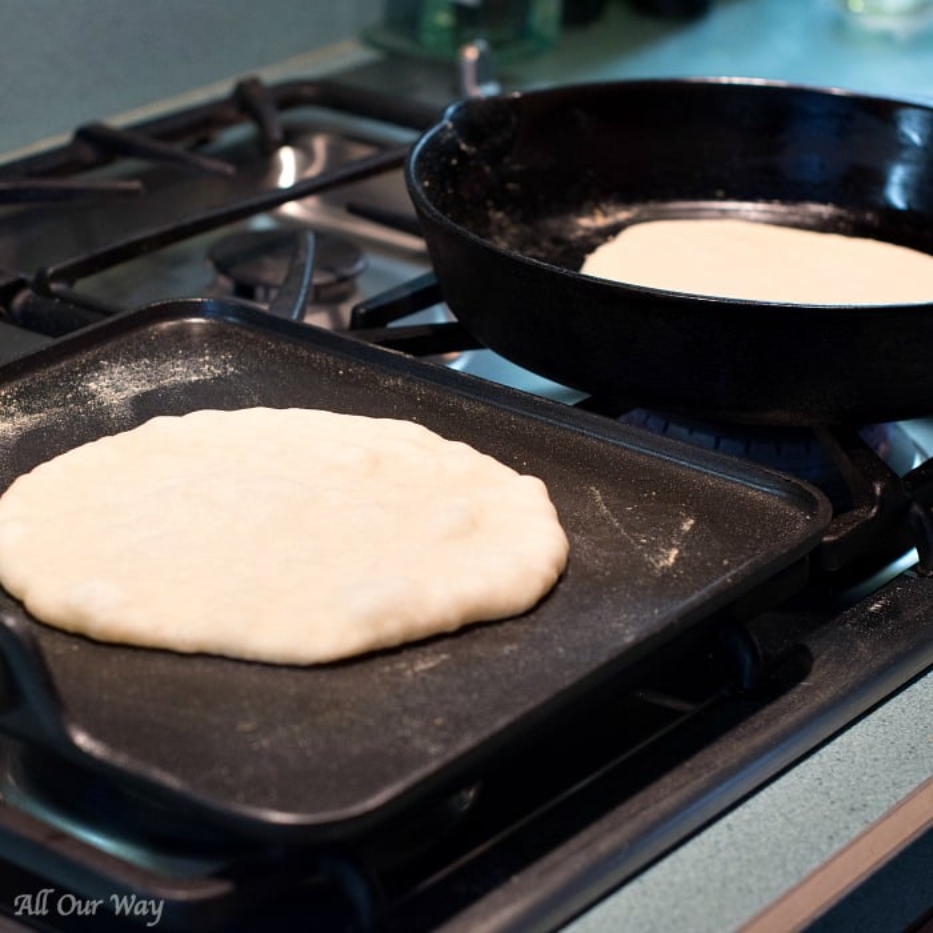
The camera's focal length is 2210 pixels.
Q1. Check the length of the gas burner at pixel 784,445.
A1. 0.116 m

Q2. What length does the burner cap at pixel 275,260 have?
A2. 0.071 m

Q3. Tell me how far it is between the gas burner at pixel 784,445 and the burner cap at pixel 275,260.
A3. 0.268 m

Q4. Say the depth of the burner cap at pixel 275,260.
A4. 0.999 m

